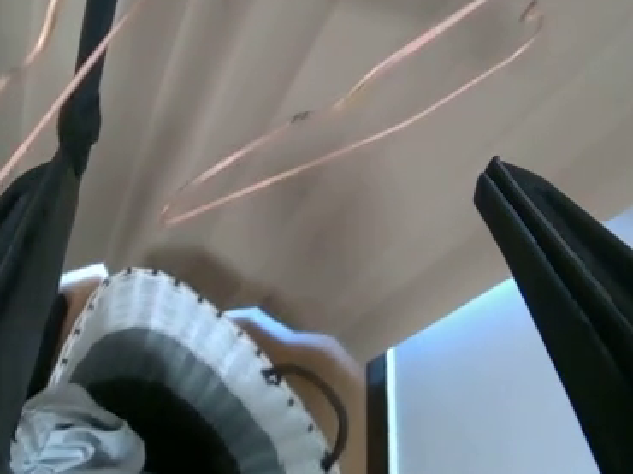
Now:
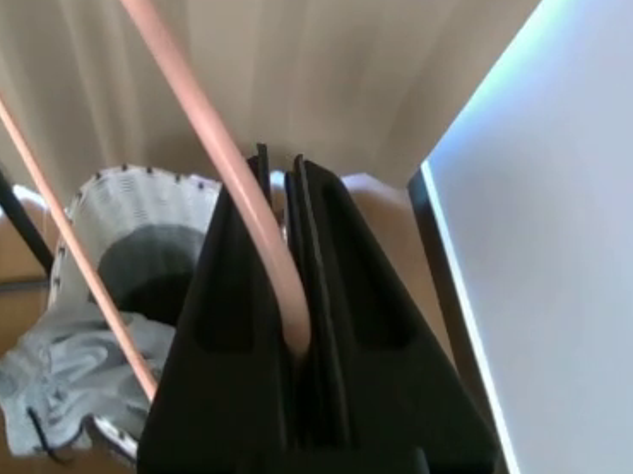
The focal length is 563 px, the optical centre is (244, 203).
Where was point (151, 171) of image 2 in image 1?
[177, 284]
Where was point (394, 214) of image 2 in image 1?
[348, 381]
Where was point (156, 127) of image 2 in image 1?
[174, 237]
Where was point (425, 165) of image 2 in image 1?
[390, 354]
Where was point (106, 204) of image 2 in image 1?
[122, 297]
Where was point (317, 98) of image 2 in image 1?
[320, 259]
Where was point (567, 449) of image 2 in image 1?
out of view
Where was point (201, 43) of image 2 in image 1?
[251, 183]
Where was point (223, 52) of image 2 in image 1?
[265, 196]
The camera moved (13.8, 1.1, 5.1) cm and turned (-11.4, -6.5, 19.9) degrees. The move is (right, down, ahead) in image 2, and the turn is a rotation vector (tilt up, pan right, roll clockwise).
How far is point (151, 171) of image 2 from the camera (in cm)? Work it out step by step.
Match in image 1: (177, 284)
Lens distortion: small
With the camera's turn undone = (177, 284) rotated by (11.4, 6.5, -19.9) degrees = (252, 180)
Shift in x = 252 - 151 = 101 px
Pixels from centre = 252 - 244 = 8 px
Depth = (focal length * move right - pixels from centre * move ahead) / shift = (563 * 13.8 - 8 * 5.1) / 101 = (7769.4 - 40.8) / 101 = 7728.6 / 101 = 76.5 cm
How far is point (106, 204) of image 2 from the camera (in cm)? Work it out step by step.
Match in image 1: (122, 297)
Lens distortion: small
With the camera's turn undone = (122, 297) rotated by (11.4, 6.5, -19.9) degrees = (207, 209)
Shift in x = 207 - 106 = 101 px
Pixels from centre = 207 - 244 = -37 px
Depth = (focal length * move right - pixels from centre * move ahead) / shift = (563 * 13.8 - (-37) * 5.1) / 101 = (7769.4 - (-188.7)) / 101 = 7958.1 / 101 = 78.8 cm
